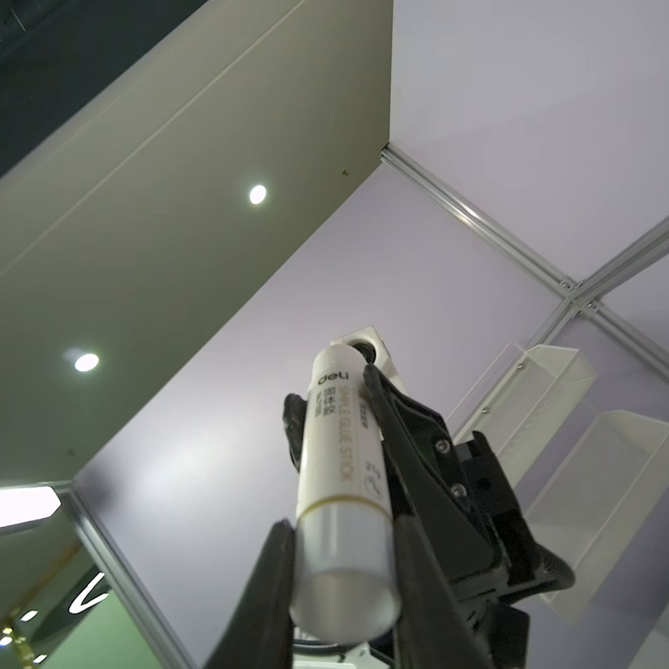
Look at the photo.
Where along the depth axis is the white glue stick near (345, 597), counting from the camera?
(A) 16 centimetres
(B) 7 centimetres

B

